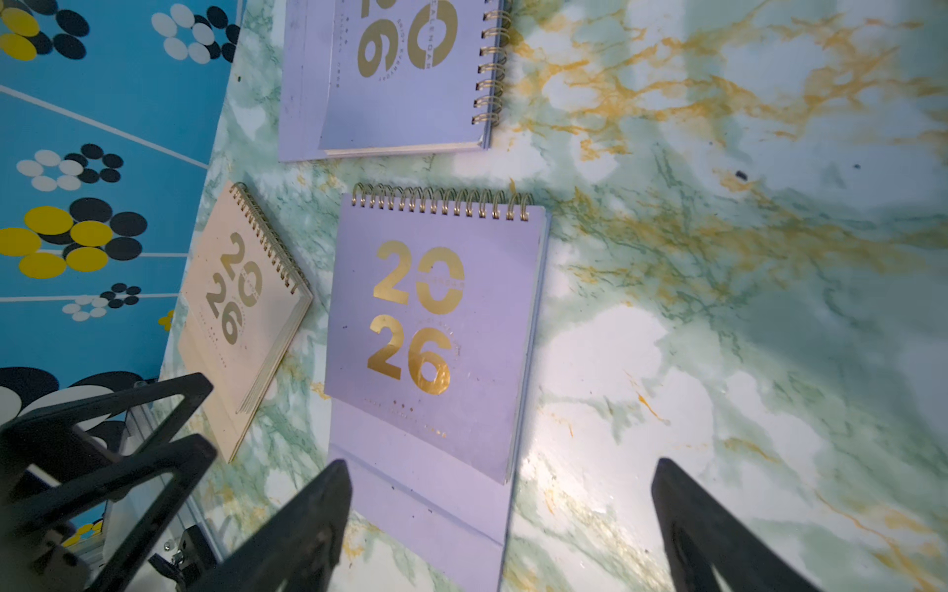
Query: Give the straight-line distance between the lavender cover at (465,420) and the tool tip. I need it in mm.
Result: The gap is 97 mm.
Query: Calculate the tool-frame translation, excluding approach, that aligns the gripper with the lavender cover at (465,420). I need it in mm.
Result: It's 16 mm left and 59 mm down.
